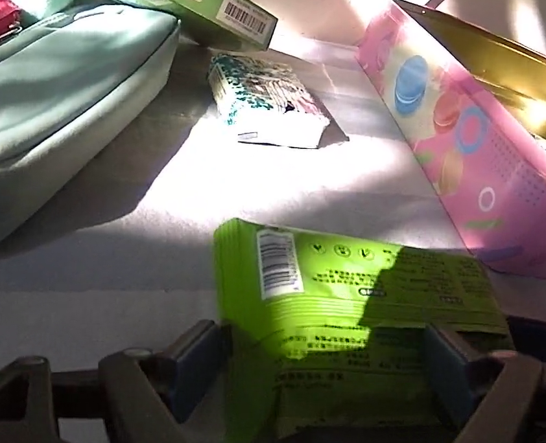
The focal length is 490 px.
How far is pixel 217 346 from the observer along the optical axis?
0.135 metres

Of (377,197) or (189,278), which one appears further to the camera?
(377,197)

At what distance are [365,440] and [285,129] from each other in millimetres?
170

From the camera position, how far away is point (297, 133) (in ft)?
0.879

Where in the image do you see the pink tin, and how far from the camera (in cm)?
[521, 185], 21.7 cm

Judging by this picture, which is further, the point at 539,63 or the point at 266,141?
the point at 539,63

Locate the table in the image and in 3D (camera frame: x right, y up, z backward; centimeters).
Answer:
(28,321), at (-8.5, -3.4, -14.9)

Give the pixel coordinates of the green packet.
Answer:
(333, 295)

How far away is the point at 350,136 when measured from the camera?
307 millimetres

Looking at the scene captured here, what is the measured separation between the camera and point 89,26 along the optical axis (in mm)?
278

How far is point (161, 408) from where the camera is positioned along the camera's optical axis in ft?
0.261

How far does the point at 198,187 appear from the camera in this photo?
0.226 m

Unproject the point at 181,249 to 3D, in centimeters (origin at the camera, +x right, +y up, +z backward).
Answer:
(-3.7, -1.1, -19.5)

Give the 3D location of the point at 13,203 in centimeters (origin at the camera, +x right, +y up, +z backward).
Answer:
(-9.3, 0.6, -15.5)

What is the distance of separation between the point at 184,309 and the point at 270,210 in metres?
0.074

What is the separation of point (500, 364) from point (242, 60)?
0.251 meters

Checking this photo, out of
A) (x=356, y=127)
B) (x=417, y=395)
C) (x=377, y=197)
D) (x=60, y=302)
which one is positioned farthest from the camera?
(x=356, y=127)

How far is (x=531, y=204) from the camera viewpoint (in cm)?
21.6

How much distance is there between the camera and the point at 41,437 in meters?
0.064
